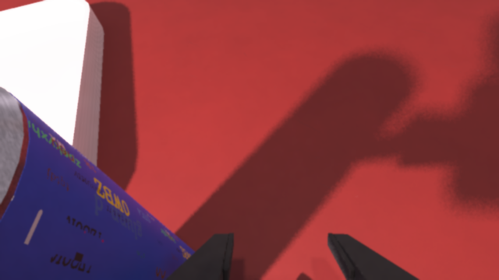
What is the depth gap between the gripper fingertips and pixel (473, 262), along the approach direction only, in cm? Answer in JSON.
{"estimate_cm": 3.6}
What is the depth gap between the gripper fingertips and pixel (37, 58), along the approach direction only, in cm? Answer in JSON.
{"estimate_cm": 19.7}
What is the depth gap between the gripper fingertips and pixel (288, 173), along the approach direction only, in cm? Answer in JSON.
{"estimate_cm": 8.1}
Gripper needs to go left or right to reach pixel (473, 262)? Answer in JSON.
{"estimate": "right"}
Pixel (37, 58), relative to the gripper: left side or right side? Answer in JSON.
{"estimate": "left"}
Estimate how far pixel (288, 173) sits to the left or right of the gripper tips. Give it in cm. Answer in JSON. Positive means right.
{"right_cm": 1.4}
